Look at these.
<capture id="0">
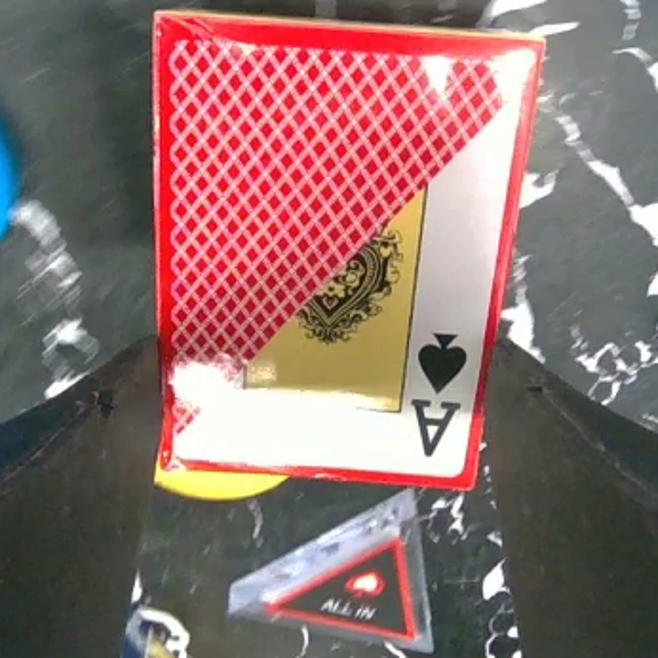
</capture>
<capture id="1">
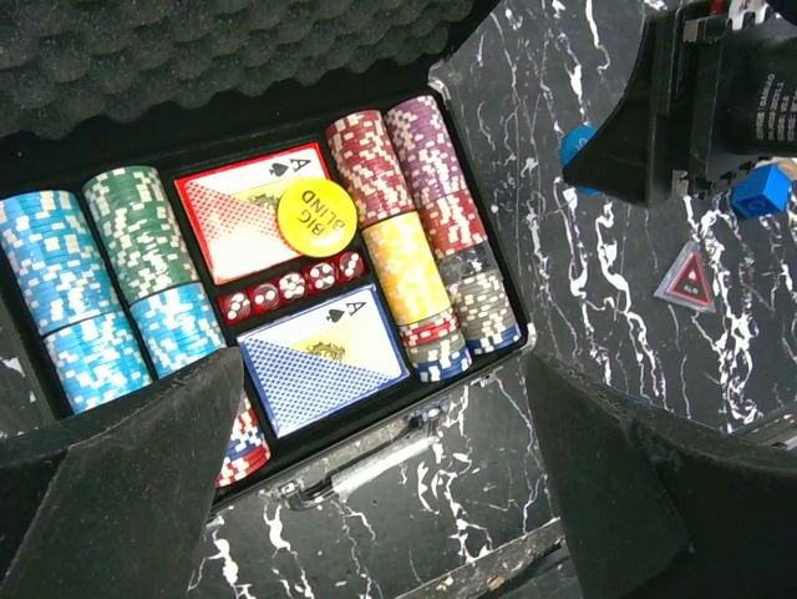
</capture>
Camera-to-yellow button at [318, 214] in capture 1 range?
Depth: 0.304 m.
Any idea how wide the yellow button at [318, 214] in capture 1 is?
Probably around 0.050 m.
